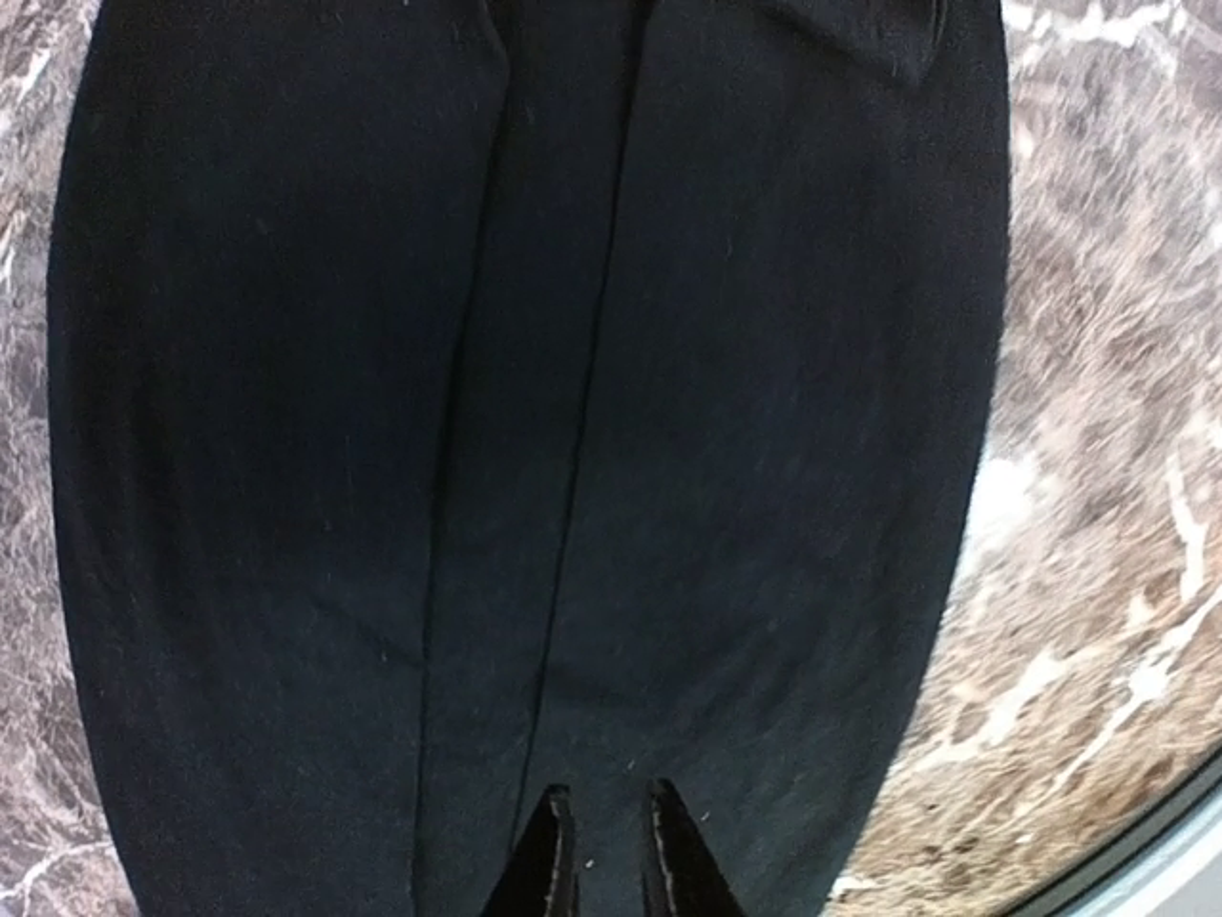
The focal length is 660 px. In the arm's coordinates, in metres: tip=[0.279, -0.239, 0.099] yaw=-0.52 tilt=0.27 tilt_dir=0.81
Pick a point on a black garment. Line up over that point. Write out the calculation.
Black garment: pixel (524, 354)
Spot straight below the gripper: (587, 614)
Offset right in the image ≈ -0.014 m
Offset up in the image ≈ 0.069 m
Image right, in the arm's axes = (cos(yaw), sin(yaw)) = (cos(-0.52), sin(-0.52)) = (0.868, -0.497)
Image up, in the arm's axes = (-sin(yaw), cos(yaw)) = (0.497, 0.868)
Move = offset right × image right + offset up × image up = -0.014 × (0.868, -0.497) + 0.069 × (0.497, 0.868) = (0.022, 0.067) m
Target = tip + move = (0.279, -0.239) + (0.022, 0.067) = (0.301, -0.172) m
Distance to move = √(0.022² + 0.067²) = 0.071 m
Lined up already (within 0.02 m)? 0.071 ≥ 0.02, so no
